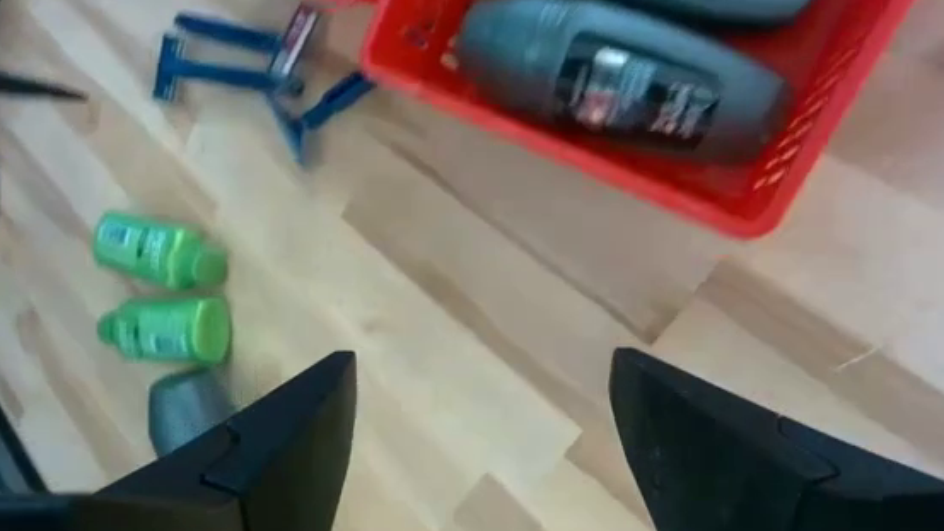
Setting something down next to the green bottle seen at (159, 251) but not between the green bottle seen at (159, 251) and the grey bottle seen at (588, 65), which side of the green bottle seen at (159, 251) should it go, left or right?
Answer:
left
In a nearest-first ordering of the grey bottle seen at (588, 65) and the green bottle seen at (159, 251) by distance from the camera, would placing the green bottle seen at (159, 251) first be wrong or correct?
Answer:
wrong
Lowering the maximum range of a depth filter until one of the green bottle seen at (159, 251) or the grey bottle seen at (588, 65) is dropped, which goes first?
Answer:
the green bottle
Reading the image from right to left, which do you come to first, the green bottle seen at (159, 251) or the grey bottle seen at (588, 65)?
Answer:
the grey bottle
